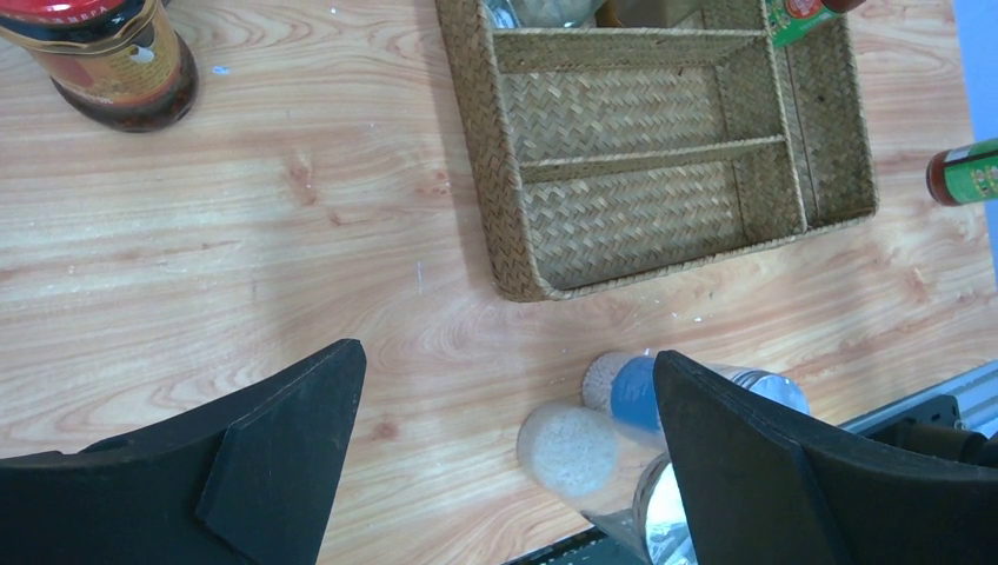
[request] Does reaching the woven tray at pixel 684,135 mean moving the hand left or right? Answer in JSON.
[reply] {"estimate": "right"}
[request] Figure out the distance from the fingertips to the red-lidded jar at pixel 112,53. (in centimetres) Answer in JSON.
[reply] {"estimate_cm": 20}
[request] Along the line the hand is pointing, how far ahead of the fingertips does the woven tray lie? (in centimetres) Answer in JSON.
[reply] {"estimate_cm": 31}
